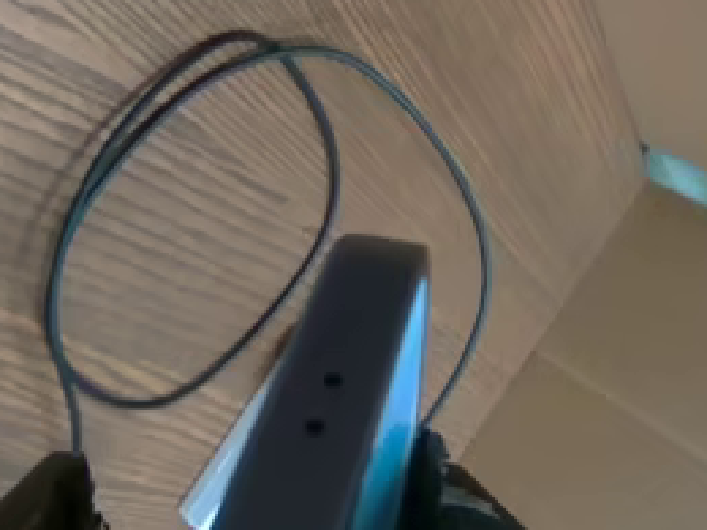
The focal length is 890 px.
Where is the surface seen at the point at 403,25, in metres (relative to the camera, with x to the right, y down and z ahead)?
(0.029, -0.139, 0.510)

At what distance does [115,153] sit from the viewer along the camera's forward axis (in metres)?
0.391

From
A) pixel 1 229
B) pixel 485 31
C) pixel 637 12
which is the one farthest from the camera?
pixel 637 12

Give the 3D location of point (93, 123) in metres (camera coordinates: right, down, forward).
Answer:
(-0.114, -0.062, 0.376)

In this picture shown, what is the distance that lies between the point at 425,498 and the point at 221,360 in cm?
45.7

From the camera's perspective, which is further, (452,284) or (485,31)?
(452,284)

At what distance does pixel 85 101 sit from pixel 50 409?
16.9 cm

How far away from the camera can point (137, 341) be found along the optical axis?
470 millimetres

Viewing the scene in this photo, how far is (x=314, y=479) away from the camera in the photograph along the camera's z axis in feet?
0.268

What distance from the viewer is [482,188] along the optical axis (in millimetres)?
684

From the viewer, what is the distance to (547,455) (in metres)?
0.901

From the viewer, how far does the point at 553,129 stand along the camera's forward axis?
2.370ft

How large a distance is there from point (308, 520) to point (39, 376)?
1.253 ft

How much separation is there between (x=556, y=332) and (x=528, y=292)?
9.8cm

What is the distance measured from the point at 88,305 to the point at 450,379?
1.458 ft

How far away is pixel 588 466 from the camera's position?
88.3 centimetres

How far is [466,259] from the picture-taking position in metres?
0.725

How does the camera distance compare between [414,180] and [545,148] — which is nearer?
[414,180]

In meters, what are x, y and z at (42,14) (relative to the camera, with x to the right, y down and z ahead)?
(-0.122, -0.098, 0.329)

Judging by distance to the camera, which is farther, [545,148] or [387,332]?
[545,148]

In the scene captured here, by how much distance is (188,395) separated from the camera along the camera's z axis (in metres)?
0.531

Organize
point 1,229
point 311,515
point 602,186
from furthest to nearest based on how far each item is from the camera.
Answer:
point 602,186
point 1,229
point 311,515

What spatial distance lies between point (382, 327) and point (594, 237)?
85.2cm
